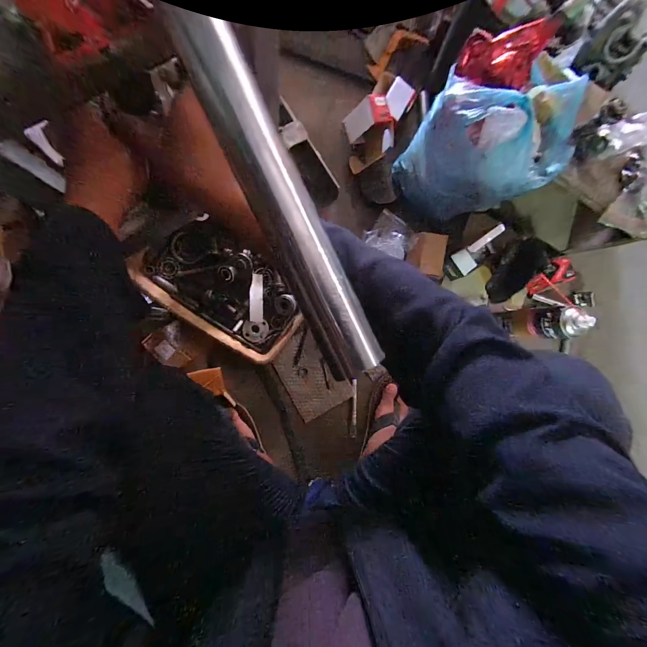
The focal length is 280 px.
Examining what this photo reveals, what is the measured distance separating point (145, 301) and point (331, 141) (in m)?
0.601

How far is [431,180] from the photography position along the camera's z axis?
53.7cm

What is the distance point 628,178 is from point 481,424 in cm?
65.5

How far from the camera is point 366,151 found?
0.648 meters

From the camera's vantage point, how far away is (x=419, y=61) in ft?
2.299

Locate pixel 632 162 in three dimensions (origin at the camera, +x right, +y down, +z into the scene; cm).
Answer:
(57.7, -30.1, 52.8)

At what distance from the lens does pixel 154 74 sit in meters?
0.517

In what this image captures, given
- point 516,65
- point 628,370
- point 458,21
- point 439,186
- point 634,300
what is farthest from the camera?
point 634,300

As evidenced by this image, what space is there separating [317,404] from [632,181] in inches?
29.37

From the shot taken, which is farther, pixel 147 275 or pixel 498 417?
pixel 147 275

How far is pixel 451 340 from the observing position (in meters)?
0.224

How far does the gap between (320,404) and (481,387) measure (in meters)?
0.481

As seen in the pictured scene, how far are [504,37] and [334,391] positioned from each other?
0.663 m

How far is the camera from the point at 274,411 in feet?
2.118

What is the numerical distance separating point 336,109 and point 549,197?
1.888 ft

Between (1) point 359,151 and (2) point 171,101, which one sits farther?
(1) point 359,151

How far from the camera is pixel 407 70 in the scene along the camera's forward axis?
714mm

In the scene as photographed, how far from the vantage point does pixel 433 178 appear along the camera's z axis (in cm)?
53.3

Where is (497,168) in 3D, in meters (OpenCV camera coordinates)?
(0.268, -0.239, 0.436)

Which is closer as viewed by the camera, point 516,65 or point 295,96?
point 516,65

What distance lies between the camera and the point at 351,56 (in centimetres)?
64.9

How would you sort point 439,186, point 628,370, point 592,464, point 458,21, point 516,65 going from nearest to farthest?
point 592,464, point 516,65, point 439,186, point 458,21, point 628,370

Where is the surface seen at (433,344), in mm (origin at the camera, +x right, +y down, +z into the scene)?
(91, 17, 234)
